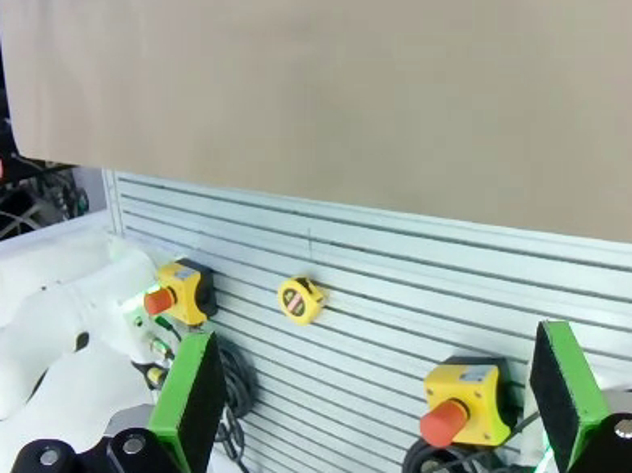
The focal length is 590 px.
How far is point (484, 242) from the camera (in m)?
0.57
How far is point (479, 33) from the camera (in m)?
0.38
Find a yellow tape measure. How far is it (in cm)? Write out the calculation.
Pixel: (301, 299)
Edge pixels: (283, 283), (315, 315)
Size in the image = √((315 − 283)² + (315 − 283)²) = 45 px
Actual size ≈ 5.9 cm
Distance = focal length × actual size / size in the image = 590 × 5.9 / 45 = 77.4 cm
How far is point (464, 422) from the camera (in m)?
0.54
